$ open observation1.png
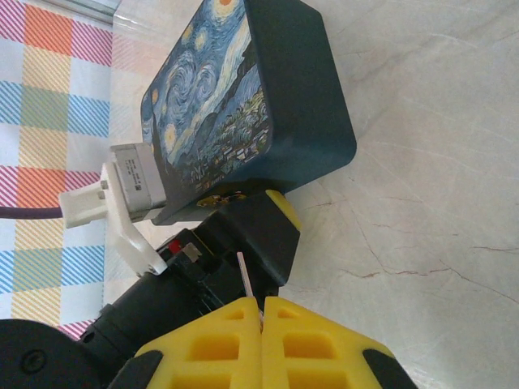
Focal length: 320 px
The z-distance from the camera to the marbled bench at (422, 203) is 0.17 m.
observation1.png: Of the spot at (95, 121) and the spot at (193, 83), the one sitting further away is the spot at (95, 121).
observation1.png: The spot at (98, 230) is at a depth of 0.75 m.
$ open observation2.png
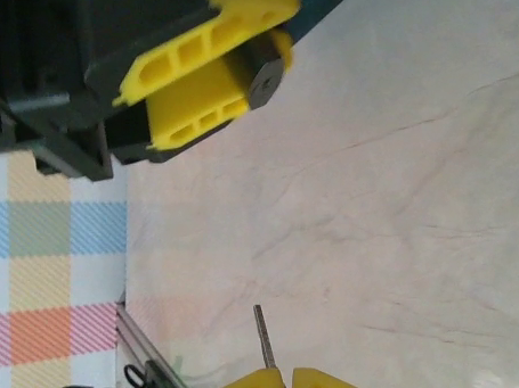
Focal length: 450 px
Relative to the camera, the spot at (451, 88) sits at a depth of 0.19 m.
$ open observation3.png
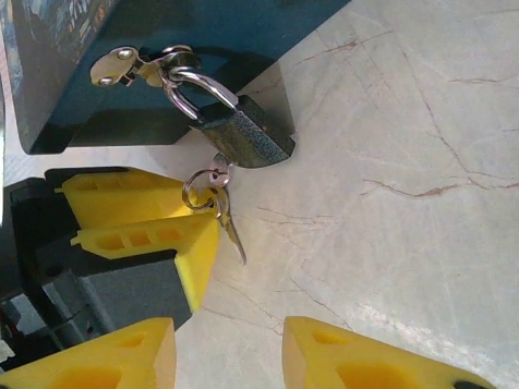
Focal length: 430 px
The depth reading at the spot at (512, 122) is 0.11 m.
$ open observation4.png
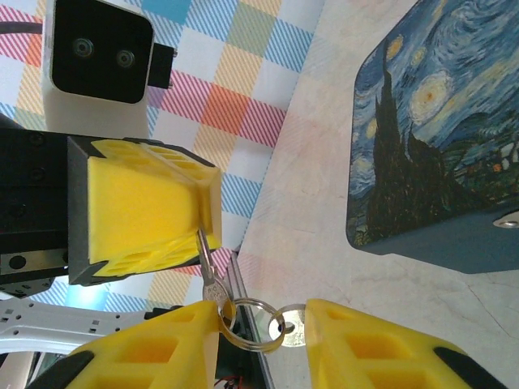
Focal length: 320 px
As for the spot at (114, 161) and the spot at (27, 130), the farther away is the spot at (27, 130).
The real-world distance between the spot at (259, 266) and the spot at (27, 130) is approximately 0.45 m.
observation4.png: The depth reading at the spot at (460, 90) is 0.12 m.
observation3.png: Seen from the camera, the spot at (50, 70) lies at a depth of 0.14 m.
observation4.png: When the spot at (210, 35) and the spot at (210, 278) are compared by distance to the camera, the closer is the spot at (210, 278).
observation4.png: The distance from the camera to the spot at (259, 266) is 0.55 m.
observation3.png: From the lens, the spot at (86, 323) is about 0.15 m away.
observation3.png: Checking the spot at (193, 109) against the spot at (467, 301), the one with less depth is the spot at (467, 301).
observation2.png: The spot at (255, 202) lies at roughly 0.35 m from the camera.
